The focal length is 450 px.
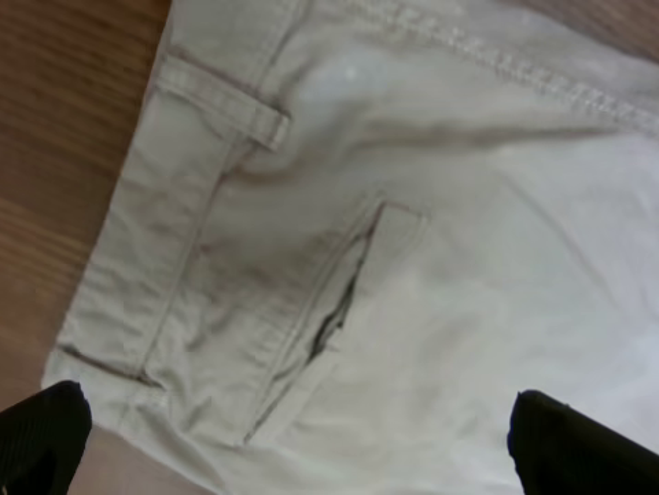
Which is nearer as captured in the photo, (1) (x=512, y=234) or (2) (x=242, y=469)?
(1) (x=512, y=234)

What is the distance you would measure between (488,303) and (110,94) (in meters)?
0.214

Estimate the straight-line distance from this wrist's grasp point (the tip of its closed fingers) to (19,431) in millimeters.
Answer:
51

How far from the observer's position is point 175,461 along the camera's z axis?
268 millimetres

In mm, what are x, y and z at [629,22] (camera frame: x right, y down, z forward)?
(129, -97, 200)

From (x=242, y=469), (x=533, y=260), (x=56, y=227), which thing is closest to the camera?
(x=56, y=227)

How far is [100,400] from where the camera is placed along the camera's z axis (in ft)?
0.812

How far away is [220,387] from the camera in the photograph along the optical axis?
9.87 inches

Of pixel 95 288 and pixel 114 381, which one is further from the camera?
pixel 114 381

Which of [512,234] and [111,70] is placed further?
[512,234]

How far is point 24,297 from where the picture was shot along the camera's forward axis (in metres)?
0.222

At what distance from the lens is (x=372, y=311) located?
0.793ft

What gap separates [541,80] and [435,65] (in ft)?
0.161

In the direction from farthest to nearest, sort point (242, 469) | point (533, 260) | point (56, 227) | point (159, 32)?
point (242, 469)
point (533, 260)
point (56, 227)
point (159, 32)

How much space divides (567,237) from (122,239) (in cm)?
22.5

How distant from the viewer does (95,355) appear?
0.238 m

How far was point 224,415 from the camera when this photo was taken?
25.8cm

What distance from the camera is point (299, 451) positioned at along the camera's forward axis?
0.273 m

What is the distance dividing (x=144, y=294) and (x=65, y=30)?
0.414 feet

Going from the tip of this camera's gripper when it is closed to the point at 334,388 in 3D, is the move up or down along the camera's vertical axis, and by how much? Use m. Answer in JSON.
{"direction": "down", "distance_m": 0.047}

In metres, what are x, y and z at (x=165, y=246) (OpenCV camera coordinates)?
(-0.082, 0.000, 0.219)

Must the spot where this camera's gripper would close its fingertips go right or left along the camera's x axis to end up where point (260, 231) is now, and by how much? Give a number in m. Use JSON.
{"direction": "left", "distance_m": 0.028}

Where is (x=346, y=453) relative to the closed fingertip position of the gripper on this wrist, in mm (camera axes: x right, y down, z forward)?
(17, 93, 181)

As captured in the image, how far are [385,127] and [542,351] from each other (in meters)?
0.158

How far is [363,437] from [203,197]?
173mm

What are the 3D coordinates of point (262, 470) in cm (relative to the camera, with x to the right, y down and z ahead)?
(-4.2, 14.0, 27.6)

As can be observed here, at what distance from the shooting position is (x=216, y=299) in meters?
0.231
